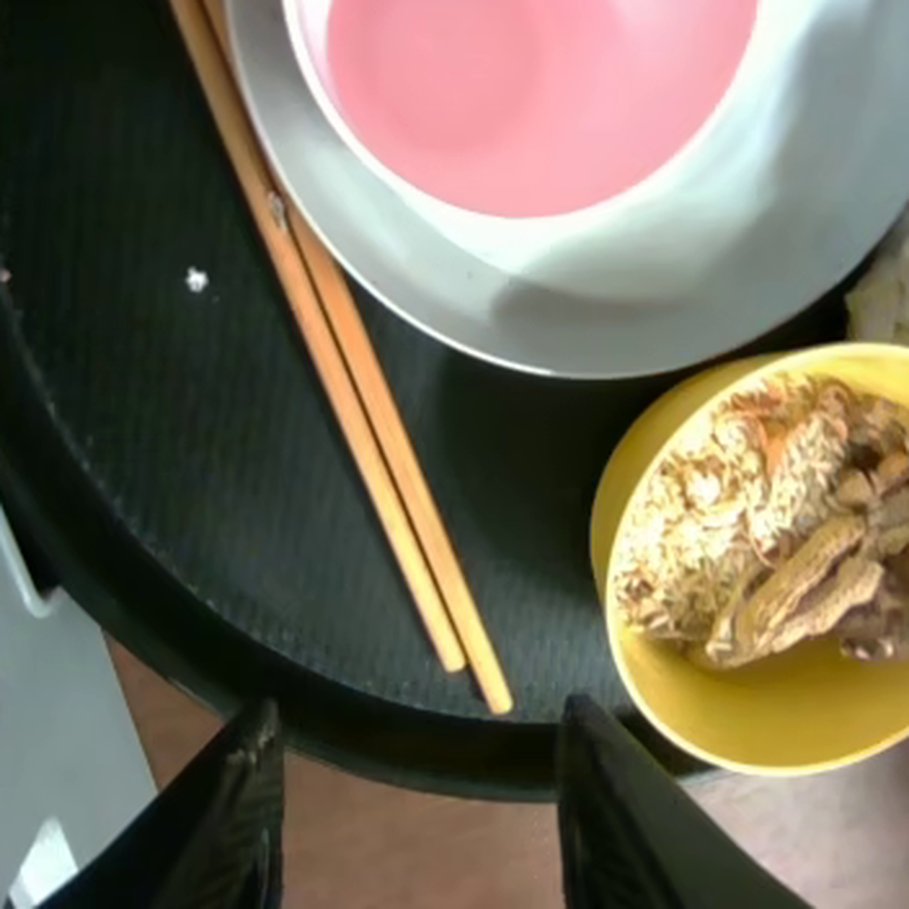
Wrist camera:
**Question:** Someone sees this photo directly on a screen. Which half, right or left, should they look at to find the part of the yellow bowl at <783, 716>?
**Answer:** Right

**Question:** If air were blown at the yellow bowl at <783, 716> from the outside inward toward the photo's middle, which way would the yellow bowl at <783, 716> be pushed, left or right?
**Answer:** Left

